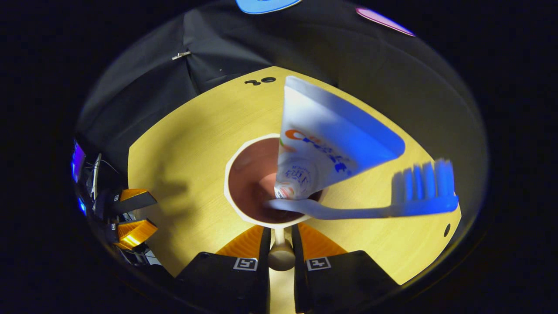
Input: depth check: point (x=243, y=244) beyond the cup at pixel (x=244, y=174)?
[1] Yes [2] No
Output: 2
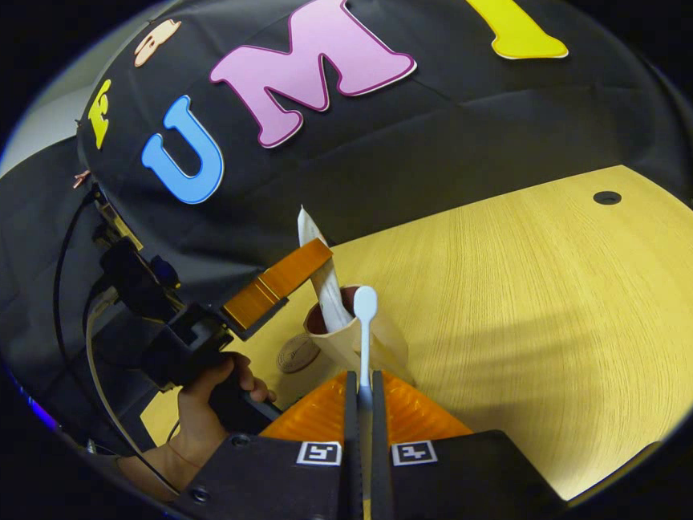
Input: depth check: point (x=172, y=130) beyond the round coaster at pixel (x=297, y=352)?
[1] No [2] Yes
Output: 2
